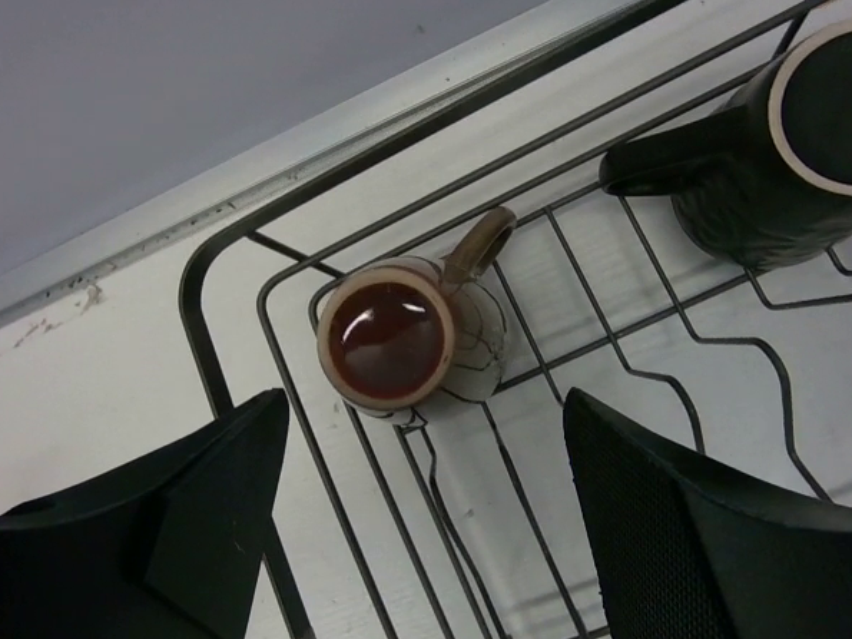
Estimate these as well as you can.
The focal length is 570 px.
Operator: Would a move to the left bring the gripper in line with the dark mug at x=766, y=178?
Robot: Nope
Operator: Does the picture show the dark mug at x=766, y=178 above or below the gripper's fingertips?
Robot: Above
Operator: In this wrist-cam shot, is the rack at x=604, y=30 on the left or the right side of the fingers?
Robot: Right
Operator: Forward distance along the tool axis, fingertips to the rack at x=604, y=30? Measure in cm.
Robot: 8.3 cm
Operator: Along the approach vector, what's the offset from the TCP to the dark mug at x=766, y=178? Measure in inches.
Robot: 2.4 in
